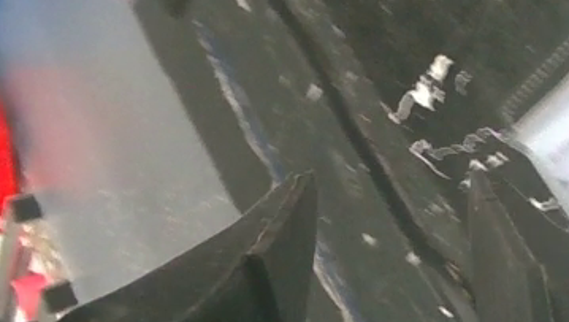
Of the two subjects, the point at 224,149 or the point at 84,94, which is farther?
the point at 84,94

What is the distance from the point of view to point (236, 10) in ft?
1.271

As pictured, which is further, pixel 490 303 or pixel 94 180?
pixel 94 180

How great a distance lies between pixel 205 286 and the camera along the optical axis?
8.7 centimetres

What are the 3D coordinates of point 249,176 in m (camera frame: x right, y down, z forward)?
(-0.019, 0.008, 0.409)

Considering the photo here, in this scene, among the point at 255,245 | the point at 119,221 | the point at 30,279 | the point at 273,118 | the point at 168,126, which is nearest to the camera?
the point at 255,245

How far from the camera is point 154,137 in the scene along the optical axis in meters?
0.511

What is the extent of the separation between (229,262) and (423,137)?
0.199 meters

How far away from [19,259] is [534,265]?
0.869 m

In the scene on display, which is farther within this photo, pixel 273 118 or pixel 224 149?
pixel 224 149

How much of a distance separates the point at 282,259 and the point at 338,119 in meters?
0.234

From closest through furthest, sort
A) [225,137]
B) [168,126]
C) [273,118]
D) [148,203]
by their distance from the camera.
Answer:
[273,118] → [225,137] → [168,126] → [148,203]

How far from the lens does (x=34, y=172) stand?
2.623 ft

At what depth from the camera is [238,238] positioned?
0.346 feet

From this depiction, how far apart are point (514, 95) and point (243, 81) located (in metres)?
0.192

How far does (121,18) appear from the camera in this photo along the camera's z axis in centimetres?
51.5

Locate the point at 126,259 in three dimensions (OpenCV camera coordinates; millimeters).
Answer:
(-130, 81, 618)

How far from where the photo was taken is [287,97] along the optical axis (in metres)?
0.365

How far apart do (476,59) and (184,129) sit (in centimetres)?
25.9

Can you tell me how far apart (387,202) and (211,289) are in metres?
0.238

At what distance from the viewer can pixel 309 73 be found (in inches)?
13.57

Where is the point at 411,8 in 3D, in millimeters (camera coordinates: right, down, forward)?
(51, -62, 271)

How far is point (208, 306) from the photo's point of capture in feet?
0.254
